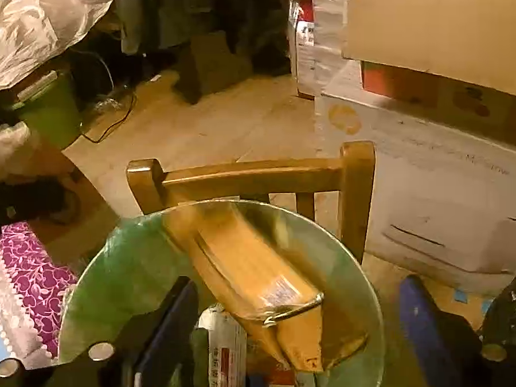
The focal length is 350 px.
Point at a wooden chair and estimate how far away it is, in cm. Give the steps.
Location: (253, 174)
Edges: (127, 172), (370, 202)
Size in the image = √((370 - 127)² + (202 - 172)²) = 245 px
True size ≈ 25.8 cm
Distance = focal length × true size / size in the image = 350 × 25.8 / 245 = 36.9 cm
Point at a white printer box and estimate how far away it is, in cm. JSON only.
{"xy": [460, 200], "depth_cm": 59.8}
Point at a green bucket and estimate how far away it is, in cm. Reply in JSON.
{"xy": [50, 111], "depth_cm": 113.7}
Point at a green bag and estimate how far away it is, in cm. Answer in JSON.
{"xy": [352, 285], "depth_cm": 25.7}
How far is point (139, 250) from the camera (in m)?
0.288
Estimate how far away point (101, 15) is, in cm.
109.8
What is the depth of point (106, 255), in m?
0.265
